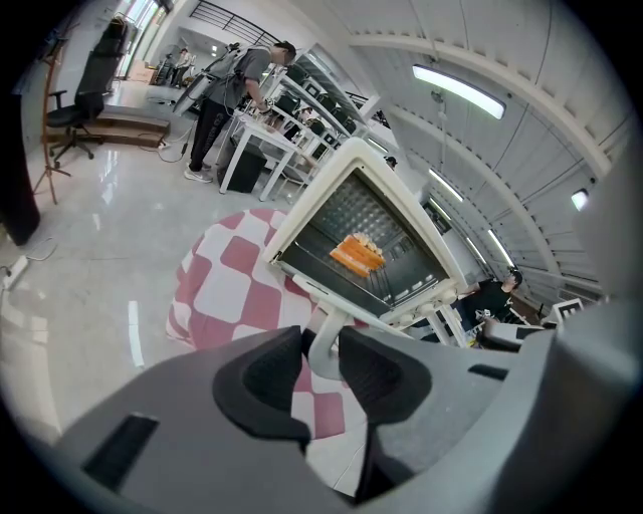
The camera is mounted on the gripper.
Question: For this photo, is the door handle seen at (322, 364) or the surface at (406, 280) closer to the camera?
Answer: the door handle seen at (322, 364)

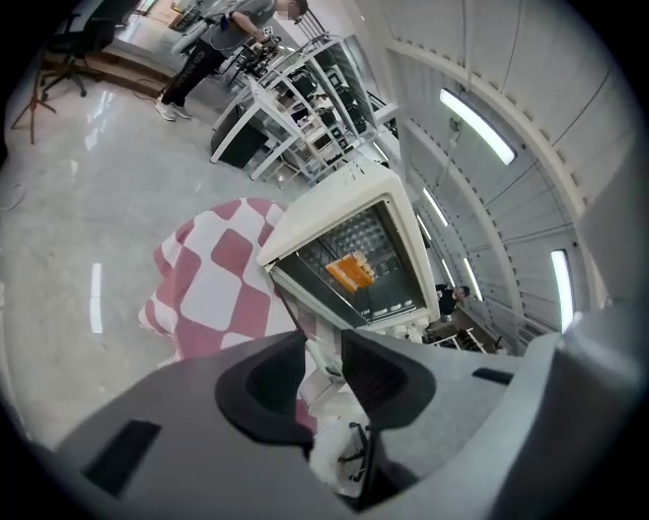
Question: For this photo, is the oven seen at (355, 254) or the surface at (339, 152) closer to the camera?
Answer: the oven seen at (355, 254)

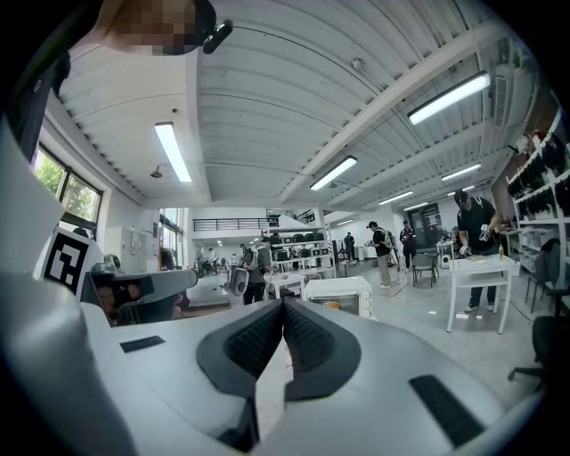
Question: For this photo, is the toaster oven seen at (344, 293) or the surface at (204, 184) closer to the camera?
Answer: the toaster oven seen at (344, 293)

